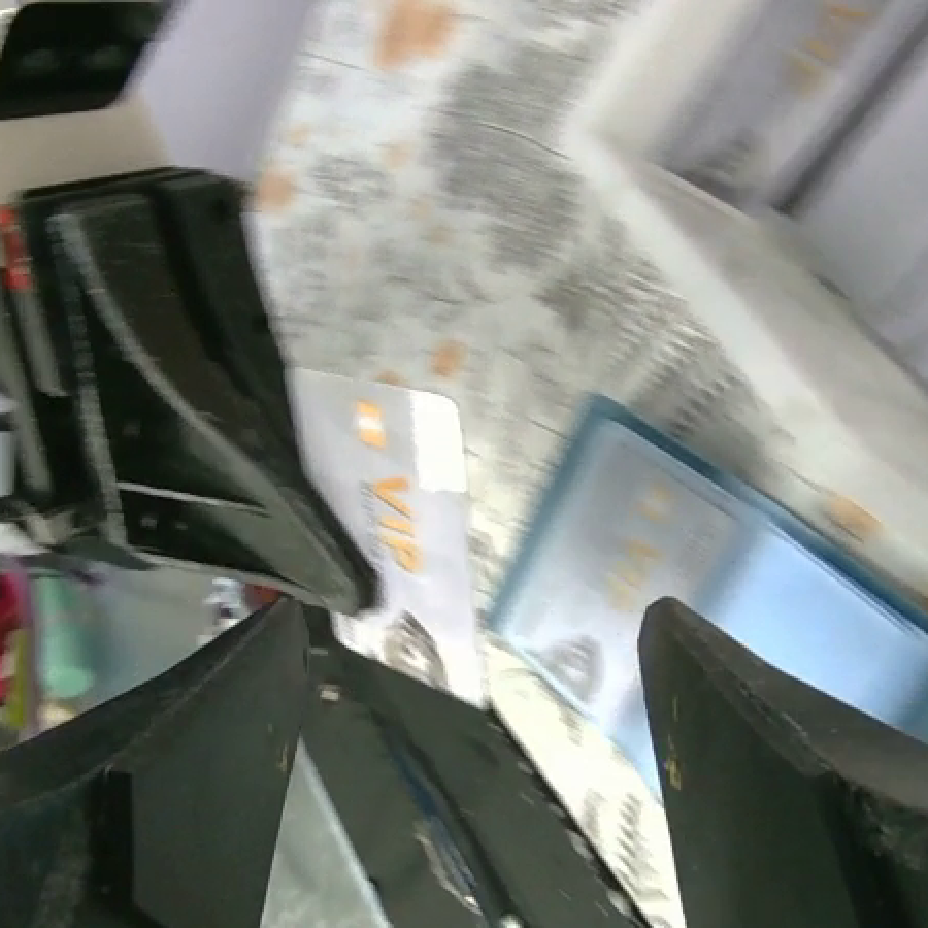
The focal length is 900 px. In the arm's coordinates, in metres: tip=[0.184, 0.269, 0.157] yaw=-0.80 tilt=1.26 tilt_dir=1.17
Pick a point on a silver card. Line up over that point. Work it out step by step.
Silver card: at (380, 432)
Going straight down, the gripper lands at: (888, 635)
Offset right in the picture ~ -0.057 m
Offset up in the picture ~ 0.048 m
Picture right, in the arm's axes = (cos(yaw), sin(yaw)) = (cos(-0.80), sin(-0.80)) = (0.697, -0.717)
Picture up, in the arm's axes = (-sin(yaw), cos(yaw)) = (0.717, 0.697)
Move = offset right * picture right + offset up * picture up = -0.057 * (0.697, -0.717) + 0.048 * (0.717, 0.697) = (-0.005, 0.074) m
Goal = tip + move = (0.184, 0.269) + (-0.005, 0.074) = (0.179, 0.343) m
Distance to move = sqrt((-0.005)**2 + 0.074**2) = 0.074 m
Lined up before moving (within 0.02 m)? 0.074 >= 0.02, so no
